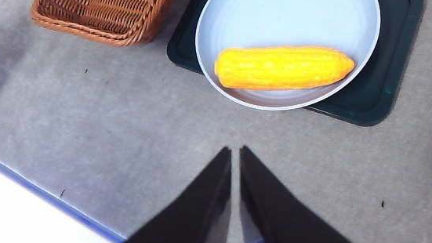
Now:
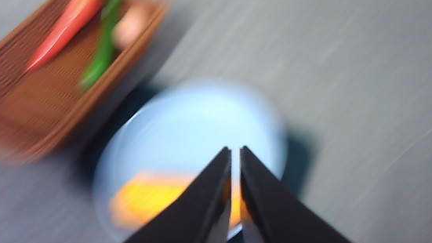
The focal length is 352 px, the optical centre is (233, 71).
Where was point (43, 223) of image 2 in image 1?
[156, 96]
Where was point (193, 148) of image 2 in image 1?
[282, 14]
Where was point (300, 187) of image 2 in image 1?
[409, 39]
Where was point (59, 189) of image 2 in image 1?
[163, 66]
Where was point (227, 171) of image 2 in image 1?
on the gripper
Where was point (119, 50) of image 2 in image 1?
out of view
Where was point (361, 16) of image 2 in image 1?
out of view
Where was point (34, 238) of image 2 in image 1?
[151, 109]
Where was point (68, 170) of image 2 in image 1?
[167, 49]
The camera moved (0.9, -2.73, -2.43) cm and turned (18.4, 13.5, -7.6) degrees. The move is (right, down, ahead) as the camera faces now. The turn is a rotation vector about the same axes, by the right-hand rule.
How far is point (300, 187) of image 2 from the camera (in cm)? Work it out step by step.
Same point in image 1: (409, 39)
Lens distortion: small
Corrected for the turn = (409, 39) rotated by (-18.4, -13.5, 7.6) degrees = (313, 169)
Shift in y = 169 - 187 = -18 px
Pixels from centre = 169 - 71 = 98 px
Depth = (focal length × move down - pixels from centre × move ahead) / shift = (352 × (-2.73) - 98 × (-2.43)) / (-18) = (-960.96 - (-238.14)) / (-18) = -722.82 / (-18) = 40.2 cm
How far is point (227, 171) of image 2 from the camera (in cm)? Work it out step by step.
Same point in image 1: it moves with the camera, so can't triangulate
Estimated depth ≈ 10.0 cm
